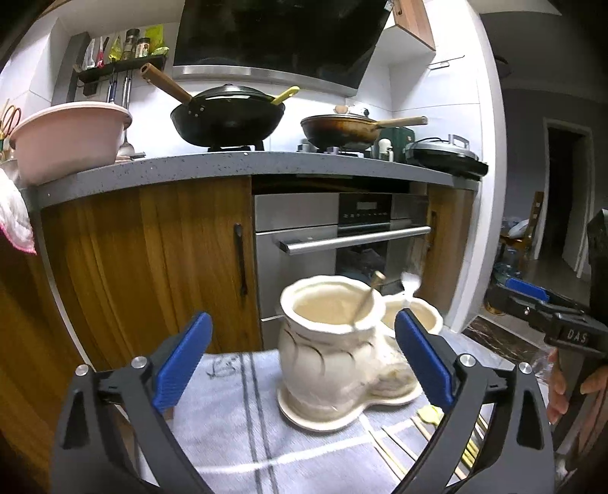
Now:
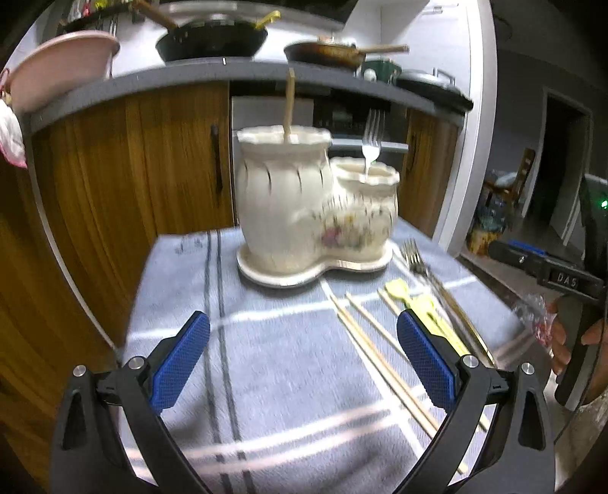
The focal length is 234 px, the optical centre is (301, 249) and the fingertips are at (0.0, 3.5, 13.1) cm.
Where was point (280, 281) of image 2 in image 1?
[323, 426]
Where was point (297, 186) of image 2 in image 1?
[349, 366]
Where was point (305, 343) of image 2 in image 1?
[347, 475]
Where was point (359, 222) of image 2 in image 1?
[401, 374]
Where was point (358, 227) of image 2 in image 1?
[400, 377]
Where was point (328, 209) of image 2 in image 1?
[375, 372]
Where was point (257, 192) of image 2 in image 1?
[308, 371]
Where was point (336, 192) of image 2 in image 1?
[381, 353]
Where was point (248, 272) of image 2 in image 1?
[292, 418]
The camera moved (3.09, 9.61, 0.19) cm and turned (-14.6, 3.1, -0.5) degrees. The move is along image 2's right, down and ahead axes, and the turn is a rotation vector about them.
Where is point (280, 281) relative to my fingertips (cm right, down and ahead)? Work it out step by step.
In image 1: (323, 426)
Lens distortion: too large to triangulate
Depth by eye: about 22.5 cm
Right of the camera = (x - centre x) * depth / focal length = (280 - 301) * 22.5 / 234 = -2.0 cm
Down from the camera = (y - centre y) * depth / focal length = (281 - 249) * 22.5 / 234 = 3.1 cm
From the fingertips = (right, down, depth) - fingertips = (-2.0, 3.1, 22.5) - (0.0, 3.5, 13.1) = (-2.0, -0.4, 9.4) cm
Between the fingers? no
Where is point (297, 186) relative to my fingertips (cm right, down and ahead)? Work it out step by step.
In image 1: (349, 366)
Lens distortion: too large to triangulate
Depth by eye: about 17.9 cm
Right of the camera: about -0.3 cm
Down from the camera: about -5.0 cm
From the fingertips = (right, down, depth) - fingertips = (-0.3, -5.0, 17.9) - (0.0, 3.5, 13.1) = (-0.3, -8.5, 4.8) cm
Between the fingers? no
